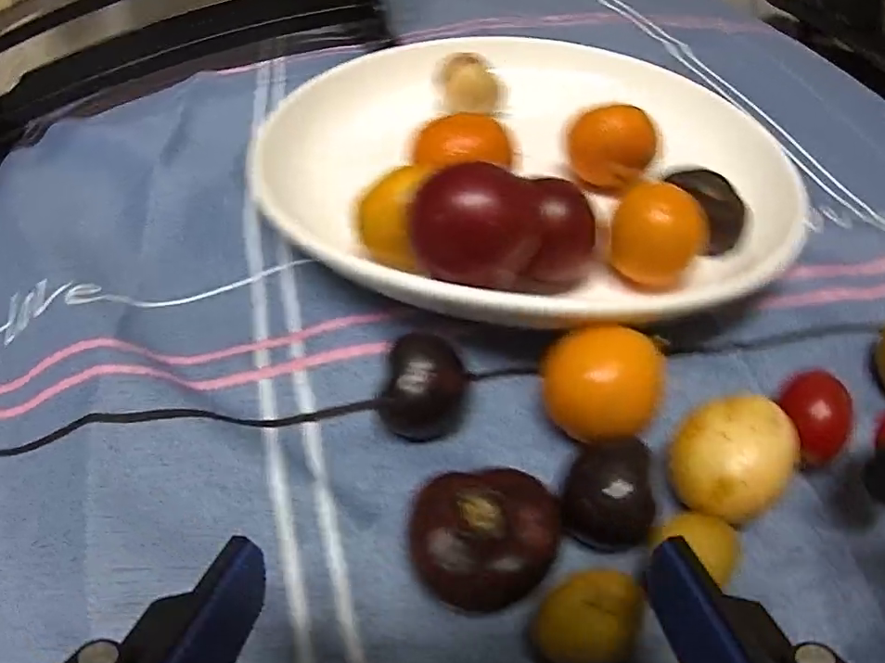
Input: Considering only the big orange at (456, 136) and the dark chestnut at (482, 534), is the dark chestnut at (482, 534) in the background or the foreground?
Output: The foreground.
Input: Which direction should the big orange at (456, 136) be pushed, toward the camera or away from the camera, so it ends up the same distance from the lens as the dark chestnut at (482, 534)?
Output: Toward the camera.
